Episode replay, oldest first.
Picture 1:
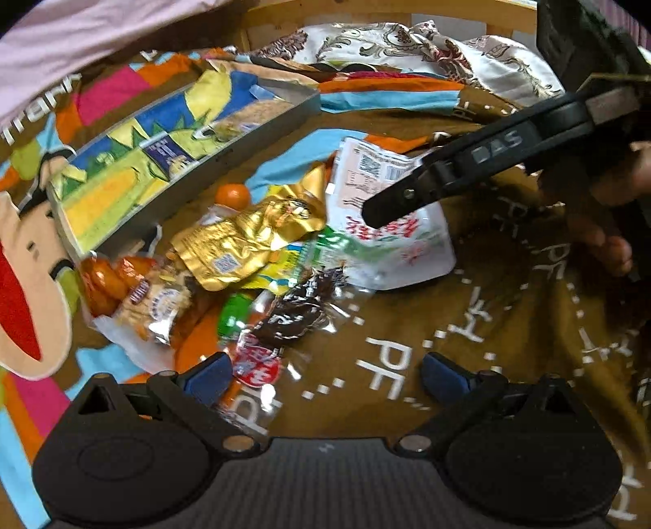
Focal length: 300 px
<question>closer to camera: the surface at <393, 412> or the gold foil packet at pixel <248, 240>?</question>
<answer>The surface at <393, 412>.</answer>
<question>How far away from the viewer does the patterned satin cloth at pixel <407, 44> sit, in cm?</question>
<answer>34.0 cm.</answer>
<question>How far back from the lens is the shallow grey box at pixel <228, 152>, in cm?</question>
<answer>27.4 cm.</answer>
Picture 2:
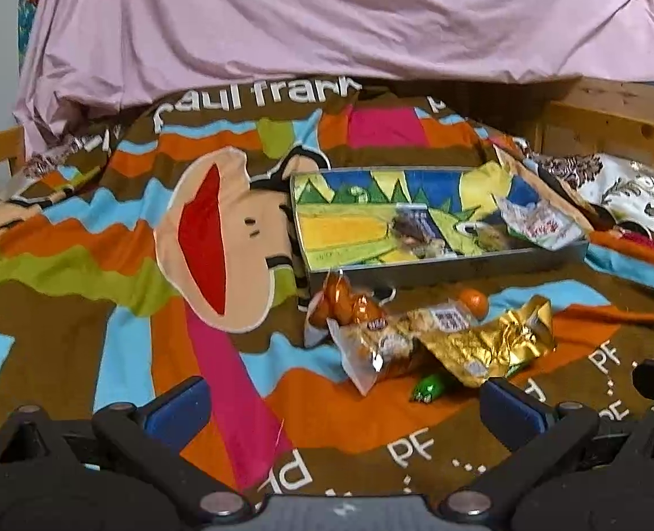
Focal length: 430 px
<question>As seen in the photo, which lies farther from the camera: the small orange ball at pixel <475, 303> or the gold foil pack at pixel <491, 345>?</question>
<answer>The small orange ball.</answer>
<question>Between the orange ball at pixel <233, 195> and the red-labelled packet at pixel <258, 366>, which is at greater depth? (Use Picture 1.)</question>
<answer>The orange ball.</answer>
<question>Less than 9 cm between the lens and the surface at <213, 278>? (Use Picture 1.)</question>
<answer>No.</answer>
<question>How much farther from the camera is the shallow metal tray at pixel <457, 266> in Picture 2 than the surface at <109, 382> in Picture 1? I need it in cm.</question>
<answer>34.2 cm.</answer>
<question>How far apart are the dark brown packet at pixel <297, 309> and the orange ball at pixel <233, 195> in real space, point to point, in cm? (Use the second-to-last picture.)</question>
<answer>13.5 cm.</answer>
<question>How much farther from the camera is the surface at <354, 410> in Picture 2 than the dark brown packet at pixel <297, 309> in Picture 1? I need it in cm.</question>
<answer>10.0 cm.</answer>
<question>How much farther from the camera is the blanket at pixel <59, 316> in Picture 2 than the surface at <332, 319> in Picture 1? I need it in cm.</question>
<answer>11.0 cm.</answer>
